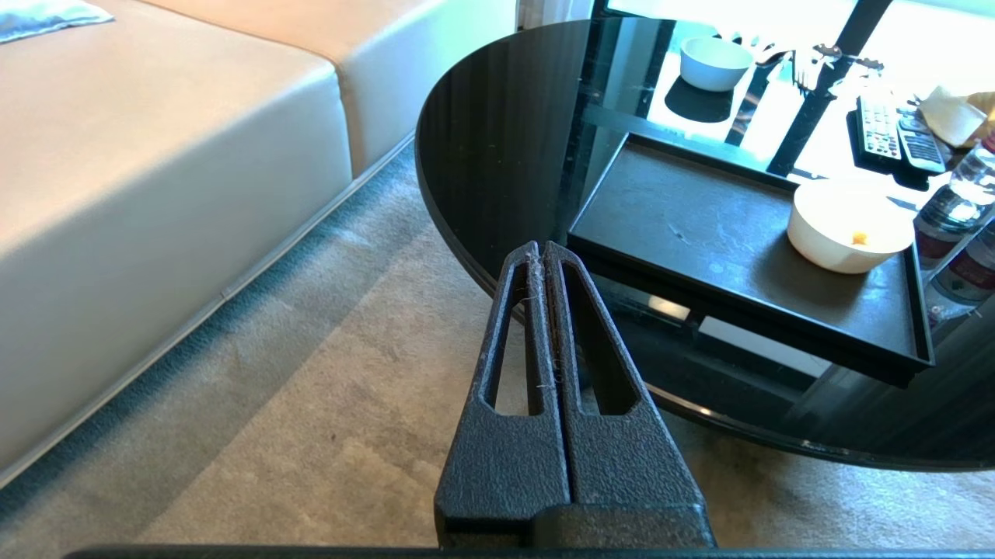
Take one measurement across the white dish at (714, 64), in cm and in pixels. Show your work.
Real size ≈ 11.8 cm
Edges: (680, 64), (752, 64)
Apparent size = 752 − 680 = 72 px
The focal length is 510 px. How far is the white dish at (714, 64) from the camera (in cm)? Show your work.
Distance from the camera = focal length × real size ÷ apparent size = 510 × 11.8 ÷ 72 = 83.6 cm
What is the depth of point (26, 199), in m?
0.575
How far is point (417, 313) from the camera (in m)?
1.042
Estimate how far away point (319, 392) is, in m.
0.906
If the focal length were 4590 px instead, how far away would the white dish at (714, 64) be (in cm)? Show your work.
Distance from the camera = focal length × real size ÷ apparent size = 4590 × 11.8 ÷ 72 = 752.2 cm
